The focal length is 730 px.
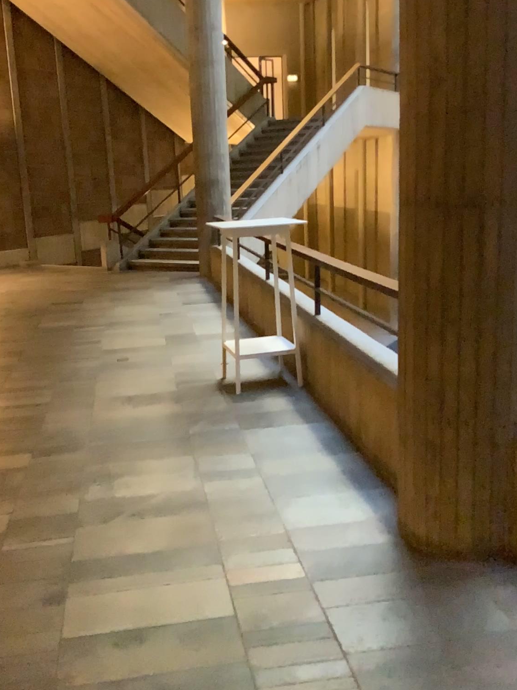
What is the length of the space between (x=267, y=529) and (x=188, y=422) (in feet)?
4.81

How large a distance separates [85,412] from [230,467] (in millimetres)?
1347

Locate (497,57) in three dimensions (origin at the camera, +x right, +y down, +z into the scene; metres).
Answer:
(0.81, -0.97, 2.46)

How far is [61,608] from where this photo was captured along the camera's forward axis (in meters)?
2.62

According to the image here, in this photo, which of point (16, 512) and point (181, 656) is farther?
point (16, 512)

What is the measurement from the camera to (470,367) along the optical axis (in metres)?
2.72

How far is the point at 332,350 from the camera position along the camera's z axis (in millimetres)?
4443

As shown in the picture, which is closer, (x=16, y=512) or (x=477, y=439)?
(x=477, y=439)

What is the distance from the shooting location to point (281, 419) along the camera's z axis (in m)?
4.57

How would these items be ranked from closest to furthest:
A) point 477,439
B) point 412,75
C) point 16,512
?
1. point 412,75
2. point 477,439
3. point 16,512

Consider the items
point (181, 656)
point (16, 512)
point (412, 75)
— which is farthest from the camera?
point (16, 512)

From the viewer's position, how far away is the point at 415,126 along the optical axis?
264 centimetres

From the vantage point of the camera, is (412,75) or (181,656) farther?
(412,75)

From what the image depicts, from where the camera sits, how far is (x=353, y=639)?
242 centimetres

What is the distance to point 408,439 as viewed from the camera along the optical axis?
298cm

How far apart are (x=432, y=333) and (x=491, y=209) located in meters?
0.50

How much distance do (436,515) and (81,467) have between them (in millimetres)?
1915

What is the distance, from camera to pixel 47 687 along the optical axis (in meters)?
2.22

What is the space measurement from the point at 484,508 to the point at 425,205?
118 cm

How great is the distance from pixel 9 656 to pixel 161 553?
765mm

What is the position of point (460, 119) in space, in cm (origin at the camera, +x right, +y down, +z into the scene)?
(70, -78, 252)

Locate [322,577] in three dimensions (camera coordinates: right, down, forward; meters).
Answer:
(0.24, 0.88, 2.80)

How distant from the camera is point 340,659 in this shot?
2.32m
